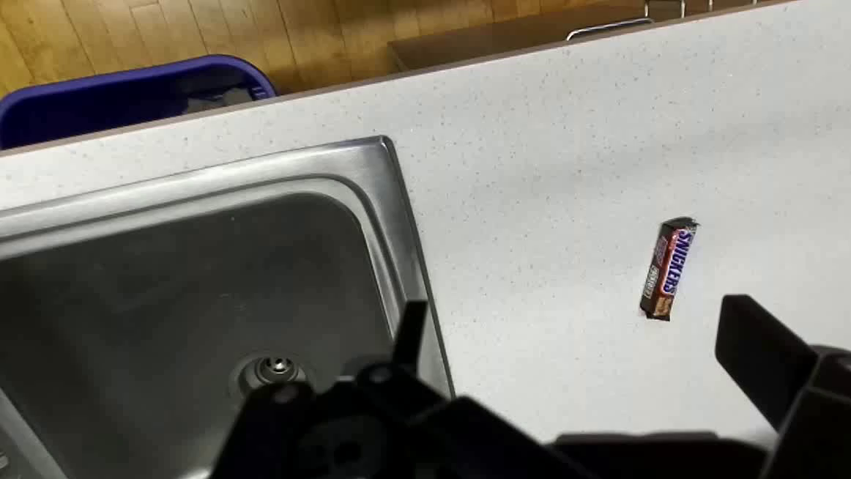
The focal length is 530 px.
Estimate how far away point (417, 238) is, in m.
0.514
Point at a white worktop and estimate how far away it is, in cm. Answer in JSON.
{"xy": [528, 220], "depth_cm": 53.3}
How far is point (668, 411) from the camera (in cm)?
69.3
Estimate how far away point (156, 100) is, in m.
0.789
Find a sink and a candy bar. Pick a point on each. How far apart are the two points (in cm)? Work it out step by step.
Sink: pixel (395, 242), depth ≈ 51.0 cm
Candy bar: pixel (669, 269), depth ≈ 56.7 cm
Difference across the image ≈ 28.4 cm
Depth difference = 56.7 − 51.0 = 5.7 cm
Straight-line distance = √(difference across the image² + depth difference²) = √(28.4² + 5.7²) = 29.0 cm
